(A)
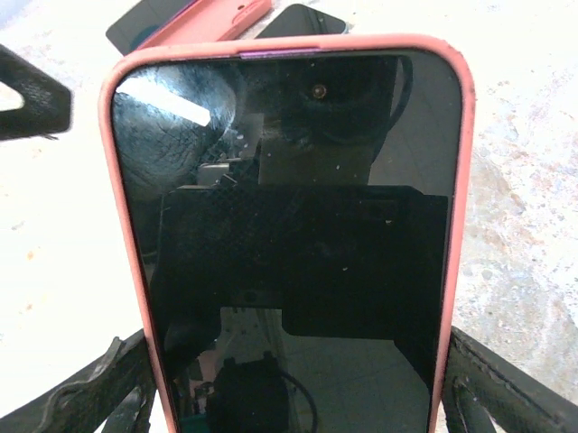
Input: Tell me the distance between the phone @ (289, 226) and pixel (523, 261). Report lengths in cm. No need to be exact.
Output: I'd say 17 cm.
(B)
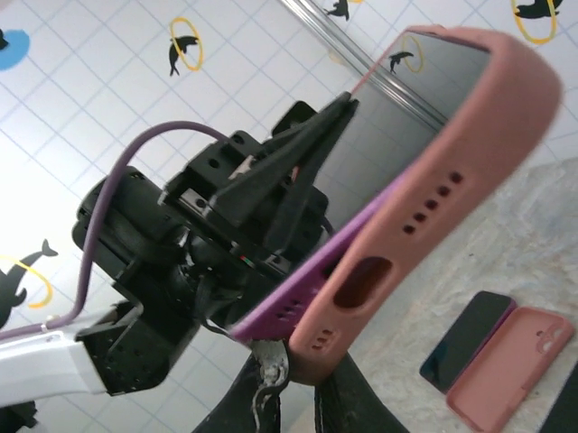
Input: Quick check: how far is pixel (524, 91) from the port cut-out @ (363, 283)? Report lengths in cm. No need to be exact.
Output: 4 cm
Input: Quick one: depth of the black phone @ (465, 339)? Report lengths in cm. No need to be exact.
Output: Somewhere near 45 cm.
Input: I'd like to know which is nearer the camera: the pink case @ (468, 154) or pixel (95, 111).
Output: the pink case @ (468, 154)
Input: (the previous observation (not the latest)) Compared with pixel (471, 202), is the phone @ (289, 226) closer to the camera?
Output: yes
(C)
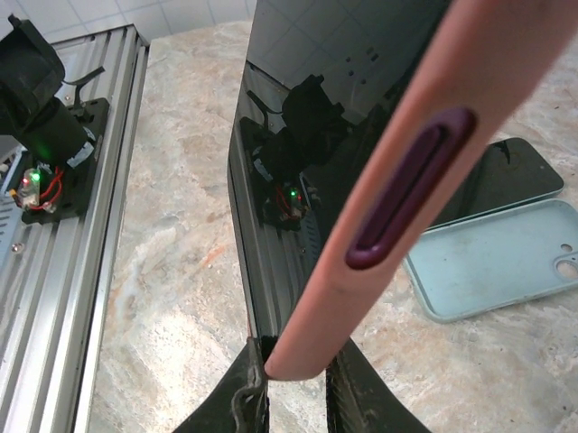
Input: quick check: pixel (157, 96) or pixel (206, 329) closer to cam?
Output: Pixel (206, 329), I think.
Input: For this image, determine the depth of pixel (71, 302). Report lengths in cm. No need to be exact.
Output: Depth: 32 cm.
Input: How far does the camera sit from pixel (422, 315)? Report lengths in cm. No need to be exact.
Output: Pixel (422, 315) sits about 27 cm away.
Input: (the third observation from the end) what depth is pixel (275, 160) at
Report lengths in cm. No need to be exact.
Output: Close to 7 cm.
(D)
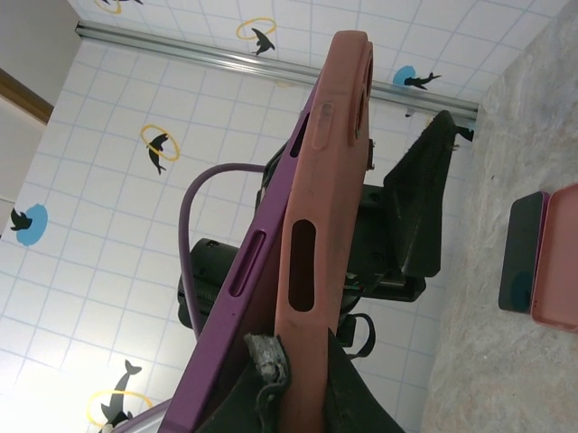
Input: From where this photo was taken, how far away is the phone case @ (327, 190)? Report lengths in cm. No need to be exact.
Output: 9 cm.
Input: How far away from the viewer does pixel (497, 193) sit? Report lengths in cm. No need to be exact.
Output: 55 cm.
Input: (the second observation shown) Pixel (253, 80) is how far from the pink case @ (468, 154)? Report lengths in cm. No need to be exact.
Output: About 76 cm, straight-line.
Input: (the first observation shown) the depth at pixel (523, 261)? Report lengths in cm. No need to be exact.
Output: Looks like 19 cm.
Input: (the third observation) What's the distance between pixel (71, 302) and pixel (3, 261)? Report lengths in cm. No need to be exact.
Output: It comes to 11 cm.
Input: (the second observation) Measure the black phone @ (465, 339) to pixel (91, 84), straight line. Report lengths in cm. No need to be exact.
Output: Straight line: 79 cm.
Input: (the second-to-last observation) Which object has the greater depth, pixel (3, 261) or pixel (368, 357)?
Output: I think pixel (3, 261).
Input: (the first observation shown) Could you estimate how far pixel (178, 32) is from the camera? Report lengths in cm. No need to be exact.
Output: 35 cm, roughly.
